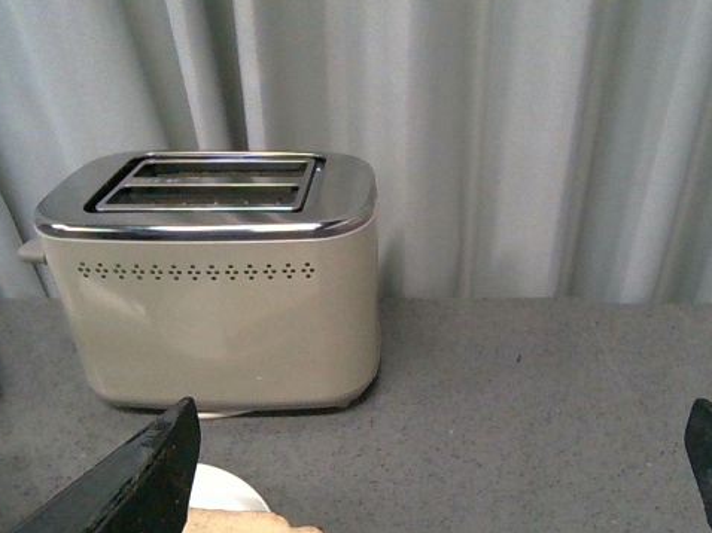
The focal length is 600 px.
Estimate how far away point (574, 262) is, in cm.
67.9
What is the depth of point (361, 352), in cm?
48.5
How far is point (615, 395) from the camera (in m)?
0.525
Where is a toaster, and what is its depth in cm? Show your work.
Position in the image: (213, 273)
Edges: (57, 282), (376, 282)
Span in the image = 376 - 57 = 319 px
True span: about 23.6 cm
Depth = focal length * true span / span in the image = 600 * 23.6 / 319 = 44.4 cm
